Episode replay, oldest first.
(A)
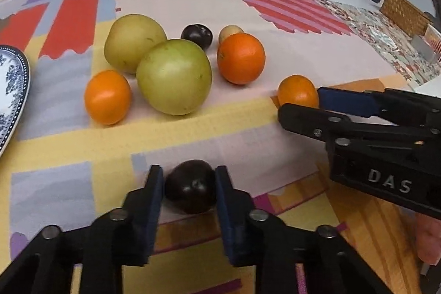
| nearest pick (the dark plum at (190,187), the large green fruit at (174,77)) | the dark plum |
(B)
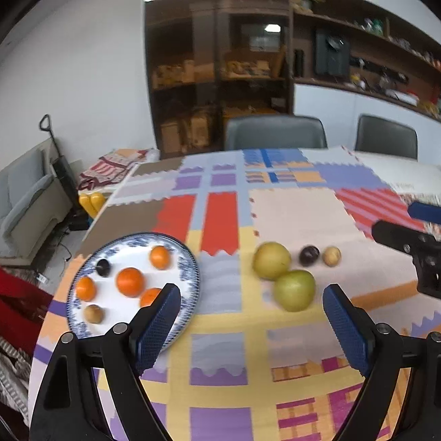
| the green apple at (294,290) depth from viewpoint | 8.3 inches |
